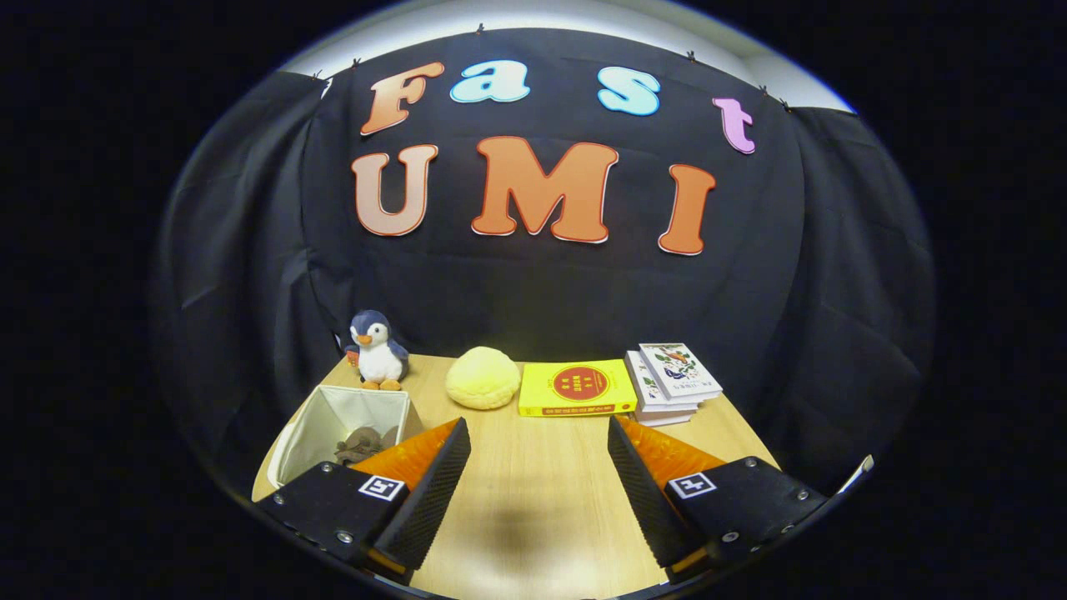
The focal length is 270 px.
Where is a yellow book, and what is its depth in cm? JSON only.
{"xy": [578, 388], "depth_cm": 60.7}
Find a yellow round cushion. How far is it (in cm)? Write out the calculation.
Location: (483, 377)
Edge pixels: (448, 371), (520, 386)
Span in the image = √((520 − 448)² + (386 − 371)²) = 74 px
Real span ≈ 16.2 cm
Depth = focal length × real span / span in the image = 270 × 16.2 / 74 = 59.1 cm
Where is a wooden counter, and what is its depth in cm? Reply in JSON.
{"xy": [534, 491], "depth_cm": 38.0}
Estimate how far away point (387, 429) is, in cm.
41.2
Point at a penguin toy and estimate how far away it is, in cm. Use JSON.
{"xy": [378, 349], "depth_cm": 57.2}
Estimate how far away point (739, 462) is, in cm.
6.6
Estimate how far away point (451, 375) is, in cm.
56.4
